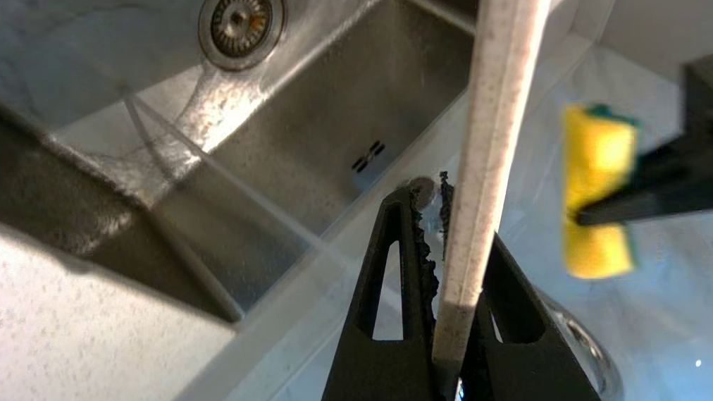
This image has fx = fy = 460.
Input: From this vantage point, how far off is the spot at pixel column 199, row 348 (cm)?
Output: About 45.7 centimetres
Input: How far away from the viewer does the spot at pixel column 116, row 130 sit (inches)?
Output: About 19.2 inches
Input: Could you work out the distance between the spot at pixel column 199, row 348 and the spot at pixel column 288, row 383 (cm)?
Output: About 18.8 centimetres
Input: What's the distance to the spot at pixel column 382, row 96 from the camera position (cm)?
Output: About 62.2 centimetres
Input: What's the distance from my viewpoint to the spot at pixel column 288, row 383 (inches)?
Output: About 23.7 inches
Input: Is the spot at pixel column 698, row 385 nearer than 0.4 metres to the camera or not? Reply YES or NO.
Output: NO
